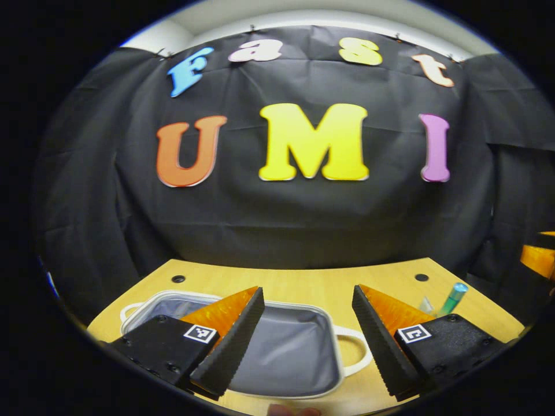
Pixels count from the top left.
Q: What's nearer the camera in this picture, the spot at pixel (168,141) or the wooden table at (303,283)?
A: The wooden table at (303,283)
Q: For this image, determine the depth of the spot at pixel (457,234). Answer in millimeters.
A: 474 millimeters
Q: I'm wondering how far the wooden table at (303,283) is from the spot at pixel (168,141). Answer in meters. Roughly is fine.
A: 0.77 meters
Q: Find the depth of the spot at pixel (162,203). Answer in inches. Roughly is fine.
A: 26 inches
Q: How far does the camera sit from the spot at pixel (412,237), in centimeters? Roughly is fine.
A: 52 centimeters
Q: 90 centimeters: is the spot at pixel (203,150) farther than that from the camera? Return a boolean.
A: False
